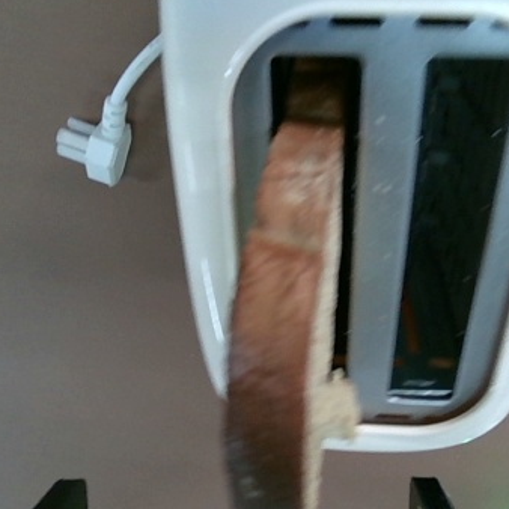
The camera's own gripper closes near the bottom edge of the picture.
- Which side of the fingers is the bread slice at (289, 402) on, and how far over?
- 1.1 cm right
